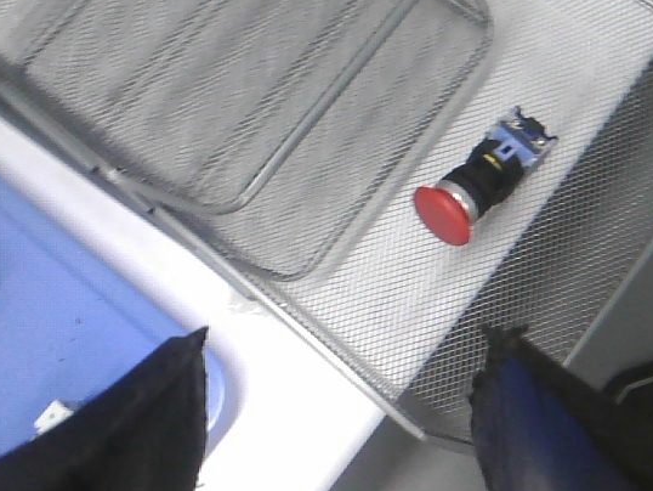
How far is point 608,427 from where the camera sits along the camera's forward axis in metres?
0.078

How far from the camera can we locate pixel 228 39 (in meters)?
0.419

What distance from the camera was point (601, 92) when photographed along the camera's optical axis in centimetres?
42.8

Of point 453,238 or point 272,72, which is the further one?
point 272,72

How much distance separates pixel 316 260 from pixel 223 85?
0.139m

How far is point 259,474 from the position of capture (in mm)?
405

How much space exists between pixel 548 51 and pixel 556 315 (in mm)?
218

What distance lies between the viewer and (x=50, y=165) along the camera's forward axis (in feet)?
1.611

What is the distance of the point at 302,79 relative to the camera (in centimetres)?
42.0

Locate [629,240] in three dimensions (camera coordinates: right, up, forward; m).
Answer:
(0.164, 0.003, 0.321)

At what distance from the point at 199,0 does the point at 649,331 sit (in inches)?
41.27

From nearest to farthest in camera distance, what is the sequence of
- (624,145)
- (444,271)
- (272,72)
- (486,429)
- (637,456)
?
(637,456), (486,429), (624,145), (444,271), (272,72)

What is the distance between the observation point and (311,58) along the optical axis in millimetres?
423

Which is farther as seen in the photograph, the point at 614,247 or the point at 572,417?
the point at 614,247

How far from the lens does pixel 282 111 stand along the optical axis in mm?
414

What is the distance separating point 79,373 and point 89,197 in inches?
5.44

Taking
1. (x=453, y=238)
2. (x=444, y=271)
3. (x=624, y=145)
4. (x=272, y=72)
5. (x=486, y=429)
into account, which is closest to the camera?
(x=486, y=429)

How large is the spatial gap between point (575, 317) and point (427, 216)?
9.8 centimetres

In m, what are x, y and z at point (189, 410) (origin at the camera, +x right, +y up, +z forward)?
(-0.023, -0.028, 0.102)

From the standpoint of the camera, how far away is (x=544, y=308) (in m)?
0.331

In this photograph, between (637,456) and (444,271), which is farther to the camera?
(444,271)

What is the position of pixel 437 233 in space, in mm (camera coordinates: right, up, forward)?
(60, 6, 322)

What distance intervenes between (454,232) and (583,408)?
230mm
